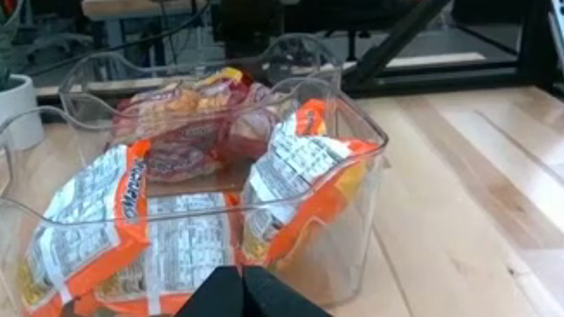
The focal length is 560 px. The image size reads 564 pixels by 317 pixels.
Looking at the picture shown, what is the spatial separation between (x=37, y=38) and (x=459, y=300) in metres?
4.764

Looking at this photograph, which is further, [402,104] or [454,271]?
[402,104]

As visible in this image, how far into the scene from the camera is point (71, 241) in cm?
34.5

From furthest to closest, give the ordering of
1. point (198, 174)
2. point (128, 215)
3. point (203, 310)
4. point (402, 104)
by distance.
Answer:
point (402, 104) → point (198, 174) → point (128, 215) → point (203, 310)

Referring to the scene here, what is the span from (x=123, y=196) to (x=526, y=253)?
0.298m

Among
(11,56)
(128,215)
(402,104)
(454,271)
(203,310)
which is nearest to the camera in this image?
(203,310)

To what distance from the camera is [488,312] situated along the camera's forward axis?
1.255 ft

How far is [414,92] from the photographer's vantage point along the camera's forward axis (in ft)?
2.649

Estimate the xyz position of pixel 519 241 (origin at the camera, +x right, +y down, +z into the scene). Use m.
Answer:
(0.178, 0.065, 0.460)

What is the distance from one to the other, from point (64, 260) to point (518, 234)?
13.63 inches

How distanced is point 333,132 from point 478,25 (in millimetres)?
5128

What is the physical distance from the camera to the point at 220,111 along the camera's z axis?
540 millimetres

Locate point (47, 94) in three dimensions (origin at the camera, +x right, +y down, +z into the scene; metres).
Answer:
(-0.371, -0.103, 0.846)

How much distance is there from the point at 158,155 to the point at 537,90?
0.526 m

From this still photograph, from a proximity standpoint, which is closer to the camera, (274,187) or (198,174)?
(274,187)

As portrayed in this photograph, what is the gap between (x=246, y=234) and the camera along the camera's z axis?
1.232ft

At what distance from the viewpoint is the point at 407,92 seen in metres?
0.807

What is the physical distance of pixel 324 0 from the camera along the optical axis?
250.3cm

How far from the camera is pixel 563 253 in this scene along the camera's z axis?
445mm

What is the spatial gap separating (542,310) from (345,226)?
0.440 ft

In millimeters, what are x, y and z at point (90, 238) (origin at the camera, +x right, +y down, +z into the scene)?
(-122, 51, 342)

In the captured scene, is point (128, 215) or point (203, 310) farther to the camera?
point (128, 215)

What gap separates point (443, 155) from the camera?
620 mm
